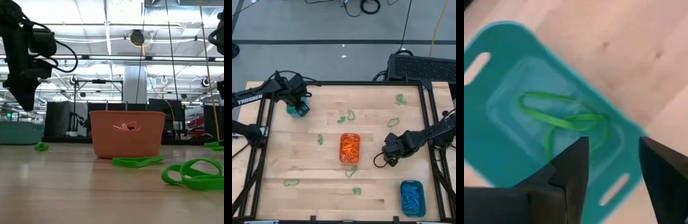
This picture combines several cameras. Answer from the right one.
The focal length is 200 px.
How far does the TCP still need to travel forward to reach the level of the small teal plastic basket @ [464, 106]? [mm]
63 millimeters
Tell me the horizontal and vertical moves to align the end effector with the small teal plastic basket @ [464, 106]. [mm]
Left by 121 millimeters, then up by 4 millimeters
